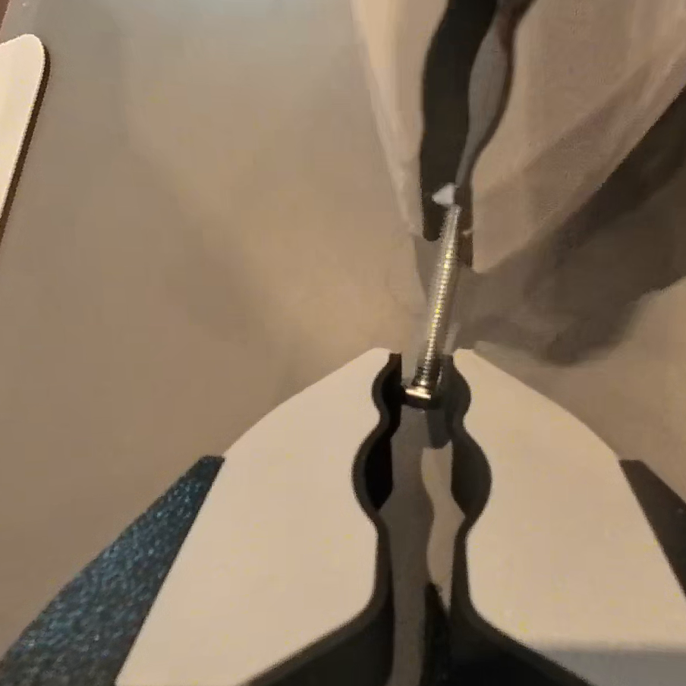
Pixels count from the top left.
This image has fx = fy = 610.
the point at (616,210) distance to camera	13.4cm
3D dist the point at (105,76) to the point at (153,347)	13.8cm
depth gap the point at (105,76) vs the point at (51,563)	7.4cm
